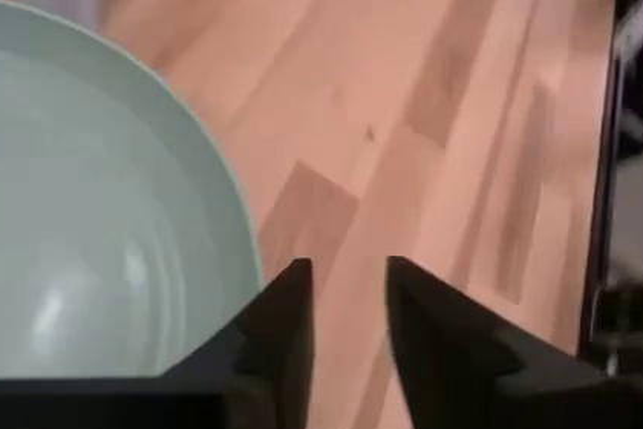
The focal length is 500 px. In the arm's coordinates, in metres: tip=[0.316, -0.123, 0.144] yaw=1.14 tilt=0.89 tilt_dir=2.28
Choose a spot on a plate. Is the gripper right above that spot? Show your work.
Plate: at (31, 236)
Spot straight below the gripper: (179, 356)
Offset right in the image ≈ -0.072 m
Offset up in the image ≈ 0.047 m
Image right, in the arm's axes = (cos(yaw), sin(yaw)) = (cos(1.14), sin(1.14)) = (0.418, 0.909)
Image up, in the arm's axes = (-sin(yaw), cos(yaw)) = (-0.909, 0.418)
Move = offset right * image right + offset up * image up = -0.072 * (0.418, 0.909) + 0.047 * (-0.909, 0.418) = (-0.073, -0.046) m
Goal = tip + move = (0.316, -0.123) + (-0.073, -0.046) = (0.243, -0.169) m
Distance to move = sqrt((-0.073)^2 + (-0.046)^2) = 0.086 m
Lined up (within 0.02 m)? 0.086 >= 0.02, so no
